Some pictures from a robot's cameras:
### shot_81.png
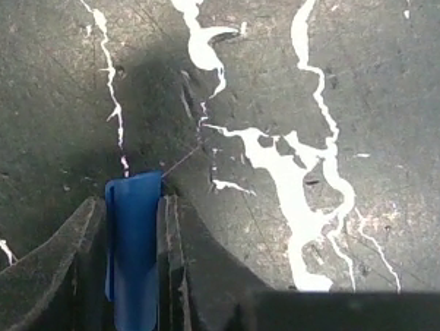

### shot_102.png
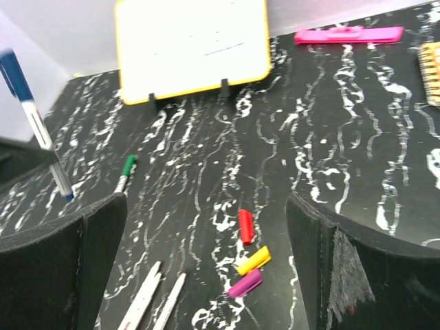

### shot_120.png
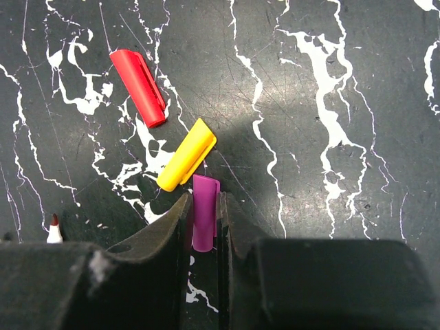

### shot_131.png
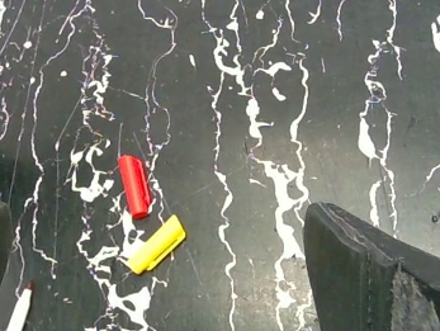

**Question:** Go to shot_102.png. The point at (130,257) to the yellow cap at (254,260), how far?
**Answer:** 180 mm

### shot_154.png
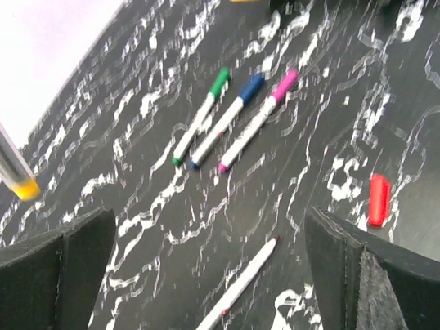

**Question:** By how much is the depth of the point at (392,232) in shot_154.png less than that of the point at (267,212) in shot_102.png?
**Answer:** 81 mm

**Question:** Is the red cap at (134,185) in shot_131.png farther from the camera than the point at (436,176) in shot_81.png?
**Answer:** Yes

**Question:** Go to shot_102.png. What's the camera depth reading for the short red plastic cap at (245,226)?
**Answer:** 327 mm

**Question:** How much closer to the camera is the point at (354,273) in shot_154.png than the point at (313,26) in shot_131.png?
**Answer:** 260 mm

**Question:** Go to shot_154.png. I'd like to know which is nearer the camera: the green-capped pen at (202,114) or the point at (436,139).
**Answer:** The point at (436,139)

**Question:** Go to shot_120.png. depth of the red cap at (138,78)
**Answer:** 138 mm

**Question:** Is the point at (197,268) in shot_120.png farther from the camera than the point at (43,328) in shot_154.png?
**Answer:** Yes

